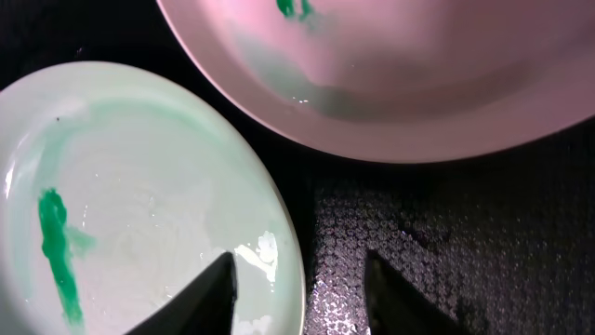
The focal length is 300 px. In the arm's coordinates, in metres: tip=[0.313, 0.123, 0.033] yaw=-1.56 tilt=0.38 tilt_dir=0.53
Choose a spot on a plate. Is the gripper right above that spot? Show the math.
Plate: at (139, 190)
Where the gripper would land: (313, 233)
Gap right in the picture ≈ -0.088 m
Gap up in the picture ≈ 0.016 m
Picture right, in the arm's axes = (cos(yaw), sin(yaw)) = (cos(-1.56), sin(-1.56)) = (0.011, -1.000)
Picture up, in the arm's axes = (-sin(yaw), cos(yaw)) = (1.000, 0.011)
Move = gap right × picture right + gap up × picture up = -0.088 × (0.011, -1.000) + 0.016 × (1.000, 0.011) = (0.015, 0.088) m
Goal = tip + move = (0.313, 0.123) + (0.015, 0.088) = (0.328, 0.211) m
Length of the move = √(0.015² + 0.088²) = 0.089 m
Lined up (within 0.02 m)? 0.089 ≥ 0.02, so no
